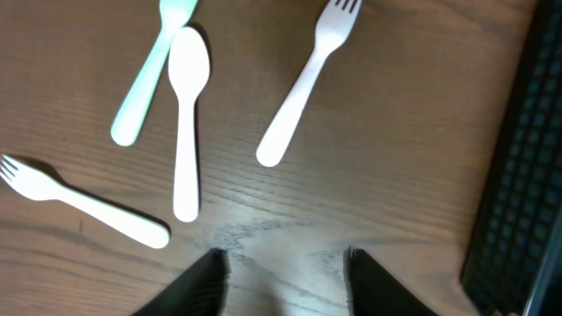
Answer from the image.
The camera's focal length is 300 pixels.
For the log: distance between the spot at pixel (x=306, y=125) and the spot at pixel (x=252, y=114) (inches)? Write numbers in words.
Two inches

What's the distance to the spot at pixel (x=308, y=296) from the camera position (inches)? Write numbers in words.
Eleven inches

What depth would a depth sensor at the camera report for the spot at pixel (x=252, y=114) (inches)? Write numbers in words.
Ten inches

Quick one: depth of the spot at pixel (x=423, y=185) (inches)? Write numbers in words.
Ten inches

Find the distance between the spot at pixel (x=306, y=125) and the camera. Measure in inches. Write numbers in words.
Ten inches

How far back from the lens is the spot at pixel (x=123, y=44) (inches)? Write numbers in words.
Ten inches

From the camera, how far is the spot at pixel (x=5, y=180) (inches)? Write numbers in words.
Ten inches

